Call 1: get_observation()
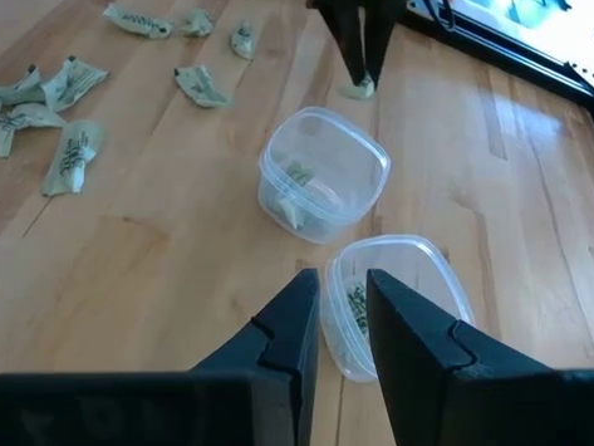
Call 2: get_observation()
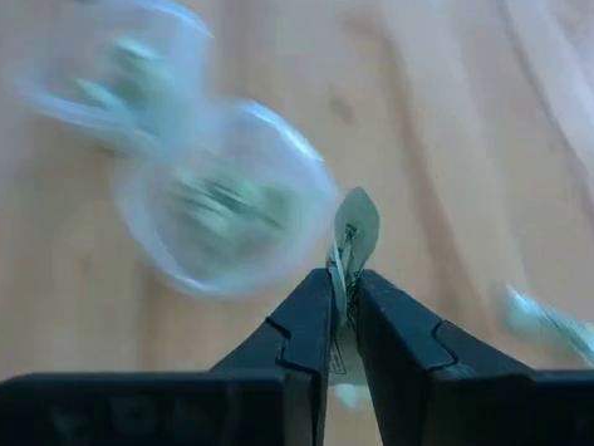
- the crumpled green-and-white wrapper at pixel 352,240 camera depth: 12 cm.
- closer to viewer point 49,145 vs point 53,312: Point 53,312.
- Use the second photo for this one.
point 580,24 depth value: 30 cm.
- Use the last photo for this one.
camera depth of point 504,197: 25 cm.
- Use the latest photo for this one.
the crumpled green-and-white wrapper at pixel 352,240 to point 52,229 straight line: 20 cm.
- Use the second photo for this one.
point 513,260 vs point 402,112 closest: Point 513,260.
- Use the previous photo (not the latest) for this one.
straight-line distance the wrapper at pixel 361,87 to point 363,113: 13 cm.
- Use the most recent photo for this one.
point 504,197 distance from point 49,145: 28 cm.
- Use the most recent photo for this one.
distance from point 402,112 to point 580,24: 17 cm.
